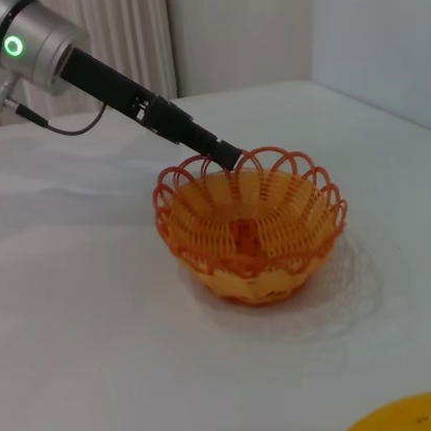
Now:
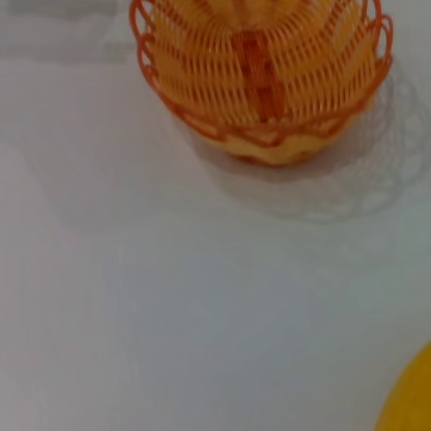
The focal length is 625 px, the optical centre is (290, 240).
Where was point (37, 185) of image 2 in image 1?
[61, 318]
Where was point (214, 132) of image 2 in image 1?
[206, 268]
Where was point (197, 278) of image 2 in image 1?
[182, 380]
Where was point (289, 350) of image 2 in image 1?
[254, 430]
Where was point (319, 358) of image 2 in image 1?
out of view
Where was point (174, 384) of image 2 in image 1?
out of view
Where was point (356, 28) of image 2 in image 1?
[323, 212]
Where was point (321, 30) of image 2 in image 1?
[299, 218]
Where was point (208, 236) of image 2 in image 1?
[195, 352]
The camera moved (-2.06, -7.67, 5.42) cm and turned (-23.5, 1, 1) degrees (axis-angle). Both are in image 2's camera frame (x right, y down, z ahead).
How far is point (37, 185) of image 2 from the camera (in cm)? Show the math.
Same point in image 1: (61, 318)
Lens distortion: small
Corrected for the turn = (61, 318) rotated by (23.5, -1, -1) degrees = (40, 60)
Shift in y = 60 - 185 = -125 px
Pixels from centre = 60 - 240 = -180 px
Depth = (focal length · move down - pixels from centre · move ahead) / shift = (625 · (-7.67) - (-180) · 5.42) / (-125) = (-4793.75 - (-975.6)) / (-125) = -3818.15 / (-125) = 30.5 cm
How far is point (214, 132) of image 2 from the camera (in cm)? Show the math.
Same point in image 1: (206, 268)
Lens distortion: small
Corrected for the turn = (206, 268) rotated by (23.5, -1, -1) degrees = (187, 2)
Shift in y = 2 - 132 = -130 px
Pixels from centre = 2 - 240 = -238 px
Depth = (focal length · move down - pixels from centre · move ahead) / shift = (625 · (-7.67) - (-238) · 5.42) / (-130) = (-4793.75 - (-1289.96)) / (-130) = -3503.79 / (-130) = 27.0 cm
